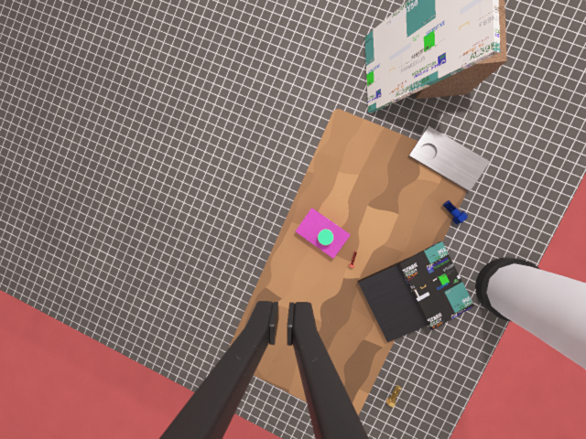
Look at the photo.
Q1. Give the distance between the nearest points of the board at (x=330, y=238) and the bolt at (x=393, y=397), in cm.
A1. 21.9

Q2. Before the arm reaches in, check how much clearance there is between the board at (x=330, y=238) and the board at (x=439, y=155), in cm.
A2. 14.6

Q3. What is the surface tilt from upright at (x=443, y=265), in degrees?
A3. 76

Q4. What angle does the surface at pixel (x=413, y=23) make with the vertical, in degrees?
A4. 32

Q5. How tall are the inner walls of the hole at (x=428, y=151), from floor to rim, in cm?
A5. 0.7

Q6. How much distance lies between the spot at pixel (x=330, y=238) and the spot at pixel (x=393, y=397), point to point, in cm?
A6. 26.5

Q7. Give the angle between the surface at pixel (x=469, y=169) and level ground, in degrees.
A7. 0

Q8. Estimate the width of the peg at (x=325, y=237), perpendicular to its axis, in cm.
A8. 2.2

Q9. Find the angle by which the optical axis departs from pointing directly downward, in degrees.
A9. 7

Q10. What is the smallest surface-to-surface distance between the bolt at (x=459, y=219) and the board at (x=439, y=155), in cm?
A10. 2.6

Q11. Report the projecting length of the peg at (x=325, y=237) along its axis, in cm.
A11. 1.7

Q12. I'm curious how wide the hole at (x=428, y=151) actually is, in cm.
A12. 2.5

